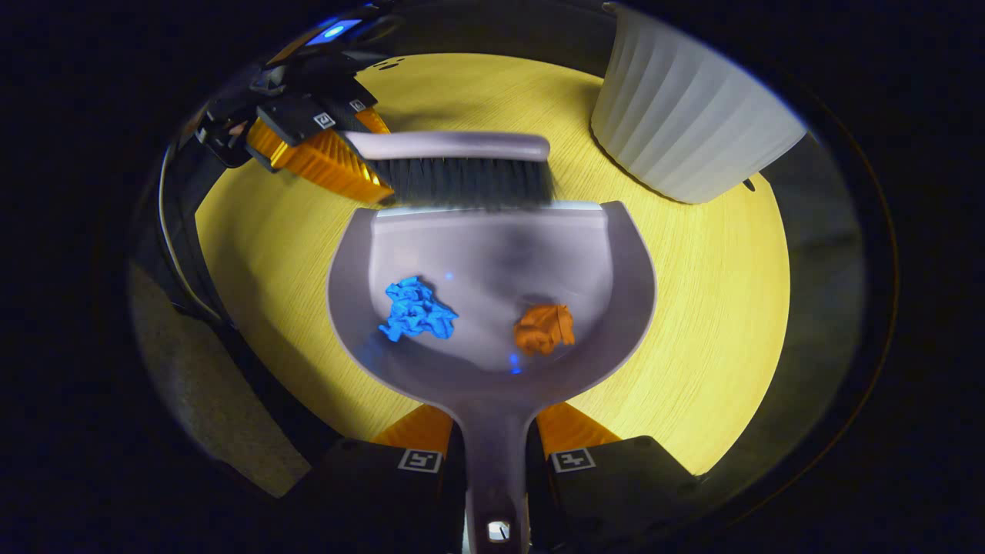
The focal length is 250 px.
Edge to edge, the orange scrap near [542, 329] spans 37 mm.
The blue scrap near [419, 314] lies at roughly 159 mm from the camera.
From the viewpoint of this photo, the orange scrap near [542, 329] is 152 mm away.
